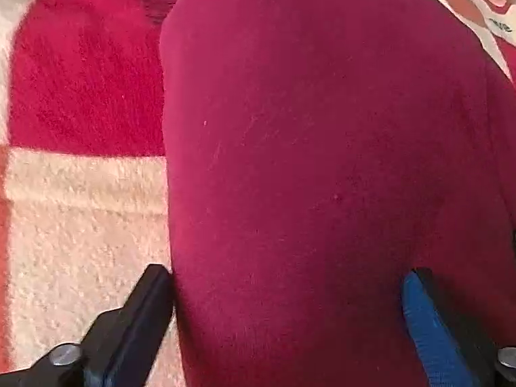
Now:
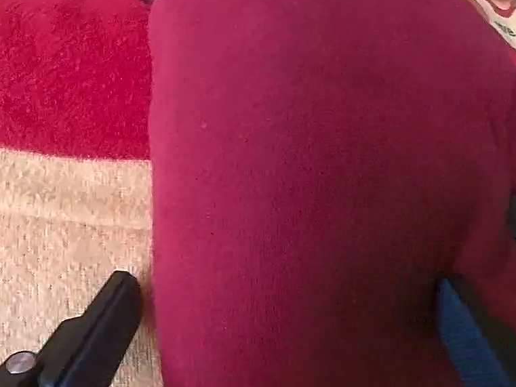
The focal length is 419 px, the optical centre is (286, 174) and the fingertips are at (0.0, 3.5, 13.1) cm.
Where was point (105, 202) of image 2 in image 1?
[128, 192]
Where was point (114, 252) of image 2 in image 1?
[137, 234]
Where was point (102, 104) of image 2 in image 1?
[124, 113]
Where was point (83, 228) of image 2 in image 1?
[110, 215]
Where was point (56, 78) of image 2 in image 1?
[84, 93]
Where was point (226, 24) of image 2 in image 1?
[223, 42]
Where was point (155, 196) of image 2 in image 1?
[170, 194]
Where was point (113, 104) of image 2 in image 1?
[133, 112]
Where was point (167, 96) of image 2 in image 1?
[177, 107]
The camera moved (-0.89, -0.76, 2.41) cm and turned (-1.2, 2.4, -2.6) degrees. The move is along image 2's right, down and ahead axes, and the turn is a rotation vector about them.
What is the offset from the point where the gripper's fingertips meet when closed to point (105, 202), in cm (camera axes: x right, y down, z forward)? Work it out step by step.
Match in image 1: (128, 192)
Lens distortion: too large to triangulate
Depth by eye ≈ 12.0 cm
Right of the camera ≈ -5.6 cm
Down from the camera ≈ 0.9 cm
From the fingertips = (right, down, depth) - fingertips = (-5.6, 0.9, 12.0) - (0.0, 3.5, 13.1) = (-5.6, -2.6, -1.1) cm
Between the fingers? no
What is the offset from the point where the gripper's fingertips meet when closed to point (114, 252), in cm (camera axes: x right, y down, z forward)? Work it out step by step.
Match in image 1: (137, 234)
Lens distortion: too large to triangulate
Depth by eye ≈ 11.8 cm
Right of the camera ≈ -5.2 cm
Down from the camera ≈ 2.4 cm
From the fingertips = (right, down, depth) - fingertips = (-5.2, 2.4, 11.8) - (0.0, 3.5, 13.1) = (-5.2, -1.1, -1.3) cm
Between the fingers? no
